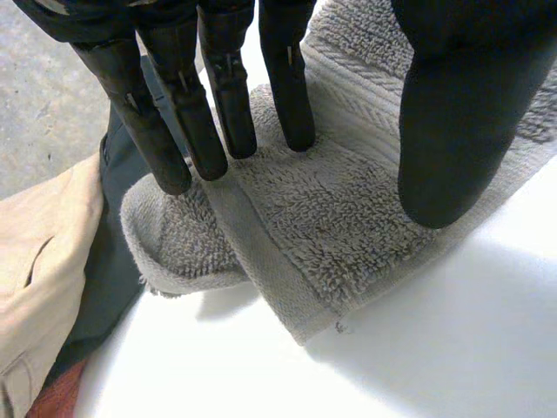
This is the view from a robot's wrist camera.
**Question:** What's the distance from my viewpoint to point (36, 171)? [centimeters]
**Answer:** ~52 centimeters

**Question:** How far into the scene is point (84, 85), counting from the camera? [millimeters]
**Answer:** ~539 millimeters

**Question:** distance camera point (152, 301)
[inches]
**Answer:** ~9 inches

